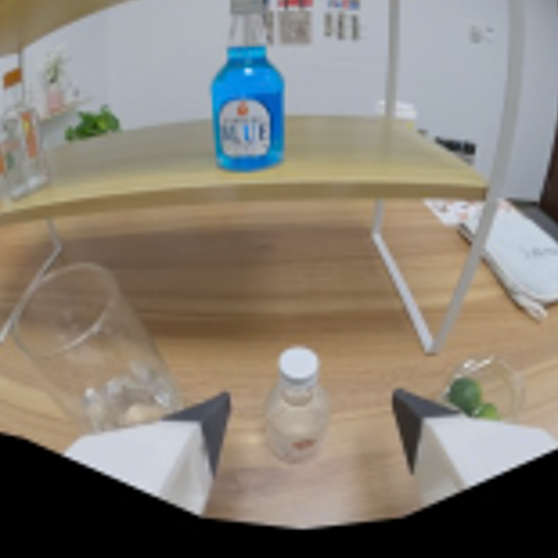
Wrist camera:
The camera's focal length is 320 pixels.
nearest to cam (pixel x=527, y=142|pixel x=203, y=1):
pixel x=203, y=1
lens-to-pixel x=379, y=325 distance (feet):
0.9
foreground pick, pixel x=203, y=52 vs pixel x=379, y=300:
pixel x=379, y=300
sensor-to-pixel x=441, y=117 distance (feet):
5.7
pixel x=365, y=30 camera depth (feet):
4.5
